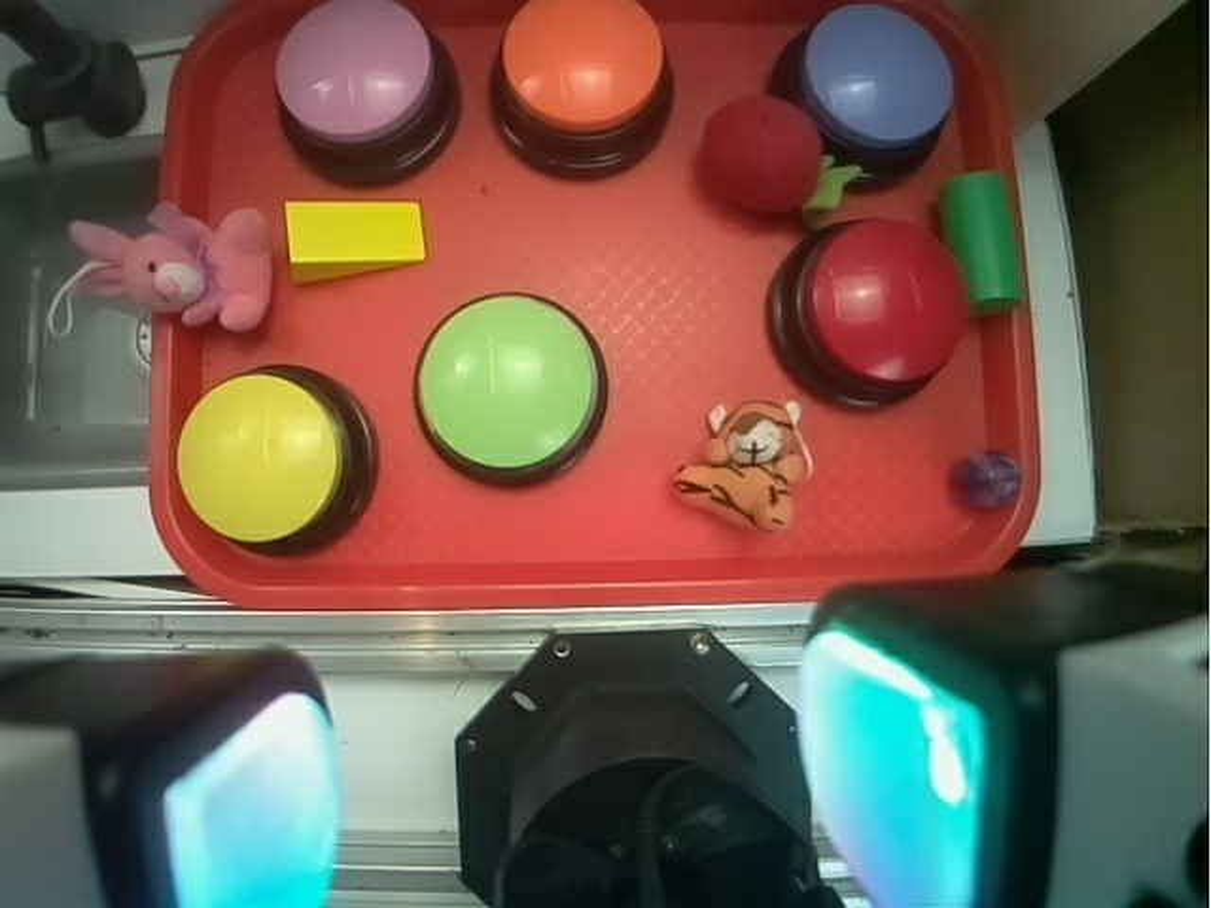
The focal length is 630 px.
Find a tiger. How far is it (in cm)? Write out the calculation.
Location: (746, 466)
Edges: (725, 521), (769, 402)
Span in the image = √((769 − 725)² + (521 − 402)²) = 127 px
Real span ≈ 5.4 cm
Distance = focal length × real span ÷ span in the image = 630 × 5.4 ÷ 127 = 26.8 cm
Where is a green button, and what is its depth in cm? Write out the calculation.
Location: (509, 384)
Edges: (511, 294), (511, 485)
Span in the image = 485 − 294 = 191 px
Real span ≈ 8.0 cm
Distance = focal length × real span ÷ span in the image = 630 × 8.0 ÷ 191 = 26.4 cm
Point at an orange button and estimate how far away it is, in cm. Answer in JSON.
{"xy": [581, 70], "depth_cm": 26.1}
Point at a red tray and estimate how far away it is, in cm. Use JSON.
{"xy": [625, 560], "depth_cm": 28.8}
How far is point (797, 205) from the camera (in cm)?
27.4
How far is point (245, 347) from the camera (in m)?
0.288
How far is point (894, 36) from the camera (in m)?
0.264
